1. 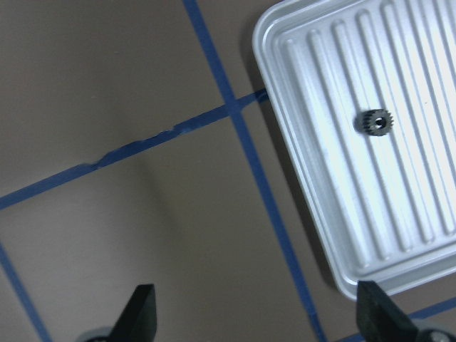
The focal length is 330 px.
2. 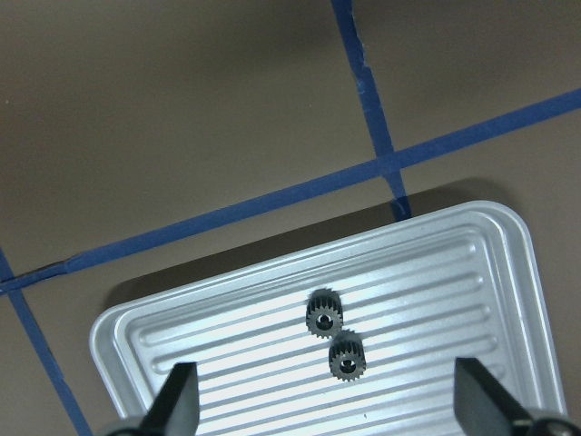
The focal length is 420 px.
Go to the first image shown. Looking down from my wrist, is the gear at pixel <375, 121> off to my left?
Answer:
no
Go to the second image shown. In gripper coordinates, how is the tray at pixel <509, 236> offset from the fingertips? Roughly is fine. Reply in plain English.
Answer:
Roughly 0.11 m to the right, 0.04 m up and 0.08 m forward.
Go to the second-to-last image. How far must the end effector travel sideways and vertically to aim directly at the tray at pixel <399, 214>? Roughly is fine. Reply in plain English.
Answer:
Slide 0.13 m to the right and 0.01 m up.
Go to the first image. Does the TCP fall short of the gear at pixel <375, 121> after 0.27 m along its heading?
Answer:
no
